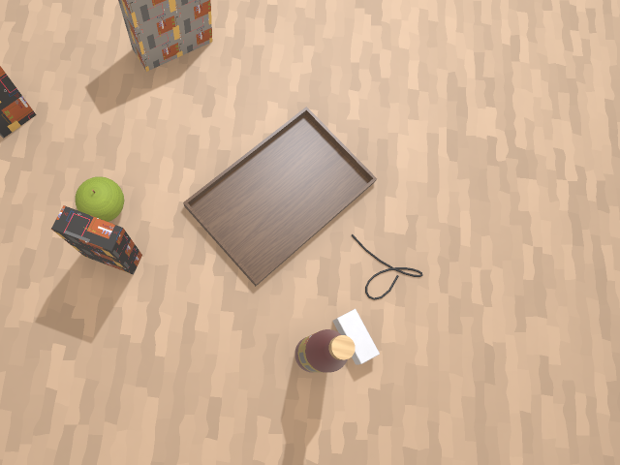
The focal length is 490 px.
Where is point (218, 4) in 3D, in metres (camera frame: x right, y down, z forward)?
(-0.189, -0.471, 0.998)

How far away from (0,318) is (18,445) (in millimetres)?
201

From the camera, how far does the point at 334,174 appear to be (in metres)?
0.930

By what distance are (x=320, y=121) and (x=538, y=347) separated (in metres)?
0.569

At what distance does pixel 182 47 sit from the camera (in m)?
0.931

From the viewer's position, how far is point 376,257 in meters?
0.897

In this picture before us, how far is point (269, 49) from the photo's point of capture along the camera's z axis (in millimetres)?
987

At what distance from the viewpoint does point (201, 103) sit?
0.930 m

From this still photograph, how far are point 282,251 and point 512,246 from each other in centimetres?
43.8

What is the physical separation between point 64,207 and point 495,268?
74.5cm

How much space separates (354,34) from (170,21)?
0.386 m

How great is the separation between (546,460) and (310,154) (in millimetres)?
667

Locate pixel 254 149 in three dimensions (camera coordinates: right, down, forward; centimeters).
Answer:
(-10.3, -15.3, 89.8)

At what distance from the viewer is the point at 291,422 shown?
798mm

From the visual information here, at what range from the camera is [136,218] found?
2.780 feet

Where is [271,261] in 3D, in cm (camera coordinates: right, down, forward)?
(-6.8, 5.1, 86.4)

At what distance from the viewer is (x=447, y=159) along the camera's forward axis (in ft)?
3.221

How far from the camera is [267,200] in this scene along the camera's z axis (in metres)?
0.894
